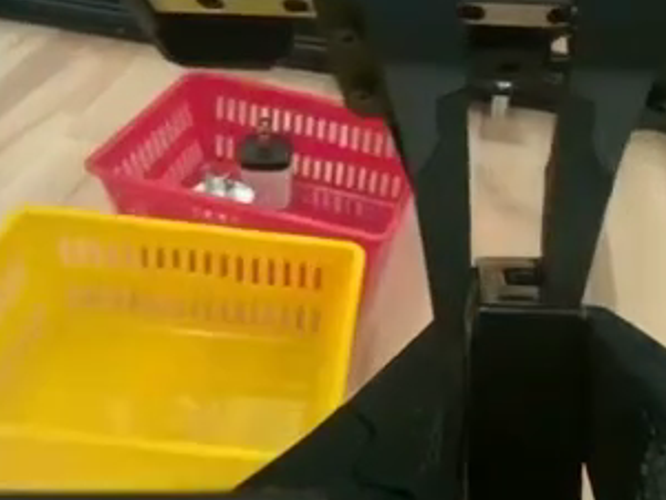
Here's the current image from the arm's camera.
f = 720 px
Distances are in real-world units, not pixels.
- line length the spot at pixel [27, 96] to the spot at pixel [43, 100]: 13 millimetres
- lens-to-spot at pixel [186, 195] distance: 347 millimetres
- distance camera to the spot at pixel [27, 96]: 522 millimetres
